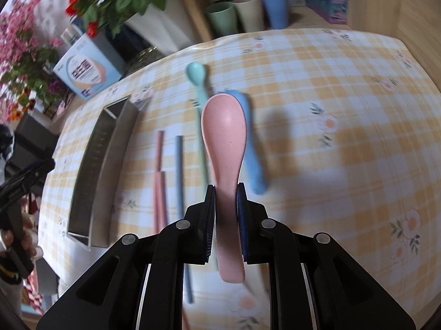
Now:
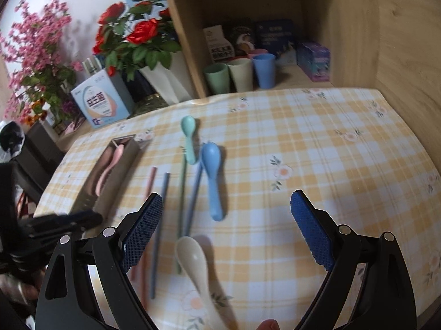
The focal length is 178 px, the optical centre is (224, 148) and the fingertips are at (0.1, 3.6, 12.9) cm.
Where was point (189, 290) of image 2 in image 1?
[236, 288]
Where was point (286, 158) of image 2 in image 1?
[328, 106]
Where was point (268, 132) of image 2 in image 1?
[298, 75]
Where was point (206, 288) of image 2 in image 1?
[258, 281]
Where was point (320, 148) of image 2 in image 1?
[361, 96]
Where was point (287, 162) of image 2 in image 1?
[330, 110]
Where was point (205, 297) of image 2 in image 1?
[258, 292]
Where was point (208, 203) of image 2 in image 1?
[245, 171]
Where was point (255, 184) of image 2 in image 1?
[299, 140]
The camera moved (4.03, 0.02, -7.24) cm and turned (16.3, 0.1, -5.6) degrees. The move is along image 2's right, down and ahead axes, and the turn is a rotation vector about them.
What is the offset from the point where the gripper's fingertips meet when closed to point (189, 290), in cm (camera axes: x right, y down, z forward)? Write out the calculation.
Match in image 1: (236, 288)
Lens distortion: large, but it has little effect on this depth
Corrected for the turn = (236, 288) rotated by (-16.3, -0.1, 5.6) degrees = (218, 398)
Parallax in y = 398 − 290 = 108 px
Pixels from centre = 398 − 148 = 250 px
Depth = (focal length × move down − pixels from centre × move ahead) / parallax = (178 × 0.02 − 250 × (-7.24)) / 108 = (3.56 − (-1810)) / 108 = 1813.56 / 108 = 16.8 cm
Right of the camera ≈ -4.5 cm
Down from the camera ≈ 18.0 cm
Offset = (right, down, depth) − fingertips = (-4.5, 18.0, 16.8) − (0.1, 3.6, 12.9) = (-4.6, 14.4, 3.9) cm
Would closing now pinch that exact spot? no
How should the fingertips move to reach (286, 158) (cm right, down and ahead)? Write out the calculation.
Match in image 1: (328, 106)
Lens distortion: too large to triangulate
Depth ≈ 29.0 cm
Right of the camera ≈ 10.6 cm
Down from the camera ≈ 1.6 cm
Offset = (right, down, depth) − fingertips = (10.6, 1.6, 29.0) − (0.1, 3.6, 12.9) = (10.5, -2.0, 16.1) cm
Would closing now pinch that exact spot? no
